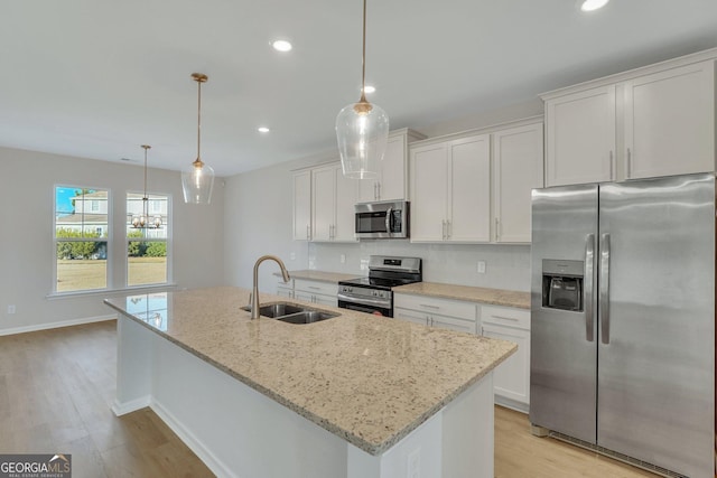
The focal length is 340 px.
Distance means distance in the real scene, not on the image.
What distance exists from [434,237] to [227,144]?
122 inches

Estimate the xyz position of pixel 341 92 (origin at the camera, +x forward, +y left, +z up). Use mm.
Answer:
(2939, 150, 1266)

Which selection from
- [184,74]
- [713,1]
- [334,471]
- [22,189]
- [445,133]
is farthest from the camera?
[22,189]

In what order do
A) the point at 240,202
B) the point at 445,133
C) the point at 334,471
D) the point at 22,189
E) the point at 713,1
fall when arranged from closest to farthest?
the point at 334,471
the point at 713,1
the point at 445,133
the point at 22,189
the point at 240,202

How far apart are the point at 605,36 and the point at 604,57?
0.30m

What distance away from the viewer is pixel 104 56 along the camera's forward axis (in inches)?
93.1

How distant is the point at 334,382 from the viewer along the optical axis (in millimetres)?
1169

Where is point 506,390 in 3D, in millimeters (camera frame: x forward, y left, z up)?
(2748, -1197, -1219)

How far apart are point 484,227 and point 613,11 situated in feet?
5.54

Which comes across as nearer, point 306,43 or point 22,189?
point 306,43

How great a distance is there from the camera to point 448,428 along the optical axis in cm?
127

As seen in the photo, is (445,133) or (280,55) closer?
(280,55)

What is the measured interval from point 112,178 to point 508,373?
645 centimetres

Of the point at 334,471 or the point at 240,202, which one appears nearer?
the point at 334,471

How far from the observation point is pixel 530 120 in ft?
9.17

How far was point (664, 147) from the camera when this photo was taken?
2160 mm

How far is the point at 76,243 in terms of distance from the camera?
17.8 ft

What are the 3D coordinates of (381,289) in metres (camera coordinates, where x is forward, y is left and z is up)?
(3.40, -0.23, -0.50)

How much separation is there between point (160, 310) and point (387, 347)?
1601mm

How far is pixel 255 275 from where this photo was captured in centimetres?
204

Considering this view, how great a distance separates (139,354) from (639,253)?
3649mm

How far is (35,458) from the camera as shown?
2.18 metres

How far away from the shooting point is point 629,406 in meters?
2.09
